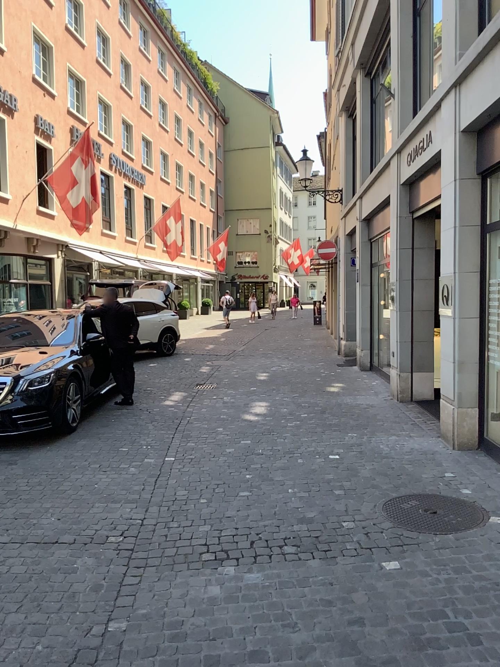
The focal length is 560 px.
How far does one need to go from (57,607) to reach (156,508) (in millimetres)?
1312

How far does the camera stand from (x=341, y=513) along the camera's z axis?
13.1ft

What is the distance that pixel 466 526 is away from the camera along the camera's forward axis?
3678mm

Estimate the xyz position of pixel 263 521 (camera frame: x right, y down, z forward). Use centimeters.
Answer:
(8, 132, 388)

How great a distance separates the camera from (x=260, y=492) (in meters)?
4.41

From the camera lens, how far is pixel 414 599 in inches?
112

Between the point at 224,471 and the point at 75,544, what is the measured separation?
1624 mm

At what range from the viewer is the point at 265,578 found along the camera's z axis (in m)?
3.10

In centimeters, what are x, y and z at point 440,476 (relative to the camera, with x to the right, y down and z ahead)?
(158, 121, 464)

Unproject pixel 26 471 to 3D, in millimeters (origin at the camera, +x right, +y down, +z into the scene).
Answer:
(-1988, 1237, 4910)

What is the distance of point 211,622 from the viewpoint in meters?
2.71

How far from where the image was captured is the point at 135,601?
9.56 ft

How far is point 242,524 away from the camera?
151 inches

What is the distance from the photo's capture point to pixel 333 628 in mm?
2633
